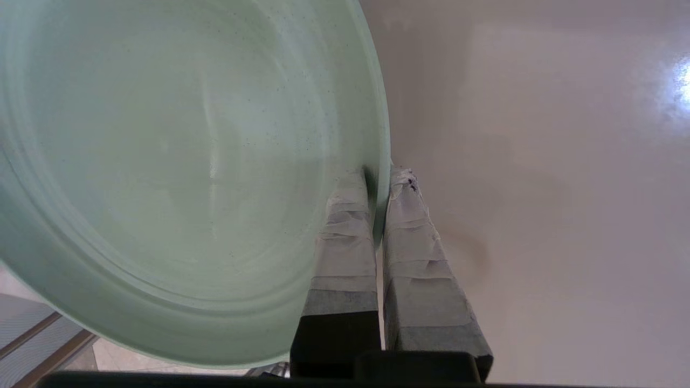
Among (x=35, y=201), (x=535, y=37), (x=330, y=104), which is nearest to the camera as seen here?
(x=535, y=37)

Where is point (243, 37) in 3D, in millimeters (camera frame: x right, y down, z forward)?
(-49, -76, 163)

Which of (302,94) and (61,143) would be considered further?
(61,143)

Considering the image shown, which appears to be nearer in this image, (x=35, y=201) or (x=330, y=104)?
(x=330, y=104)

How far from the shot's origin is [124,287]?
20.6cm

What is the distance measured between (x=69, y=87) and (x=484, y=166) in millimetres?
215

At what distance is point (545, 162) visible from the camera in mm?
138

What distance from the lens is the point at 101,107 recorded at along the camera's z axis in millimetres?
190

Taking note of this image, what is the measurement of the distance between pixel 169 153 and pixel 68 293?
94mm

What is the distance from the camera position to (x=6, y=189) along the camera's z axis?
0.179 m

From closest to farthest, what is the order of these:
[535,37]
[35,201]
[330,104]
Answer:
[535,37] → [330,104] → [35,201]

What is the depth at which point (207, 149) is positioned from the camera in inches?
7.66

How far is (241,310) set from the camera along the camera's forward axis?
7.97 inches

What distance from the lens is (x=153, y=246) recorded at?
0.703 feet

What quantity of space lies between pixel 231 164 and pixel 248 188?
0.016 m

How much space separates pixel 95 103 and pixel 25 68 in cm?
3.1

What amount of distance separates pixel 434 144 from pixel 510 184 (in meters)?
0.036

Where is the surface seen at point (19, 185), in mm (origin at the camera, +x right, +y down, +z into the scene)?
(-175, -6, 183)

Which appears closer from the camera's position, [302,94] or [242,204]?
[302,94]

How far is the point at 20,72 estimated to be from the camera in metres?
0.173

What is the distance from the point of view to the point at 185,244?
21.5 cm

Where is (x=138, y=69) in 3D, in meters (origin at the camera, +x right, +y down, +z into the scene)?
(-0.111, -0.068, 0.183)

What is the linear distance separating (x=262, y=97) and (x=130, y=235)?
0.123m
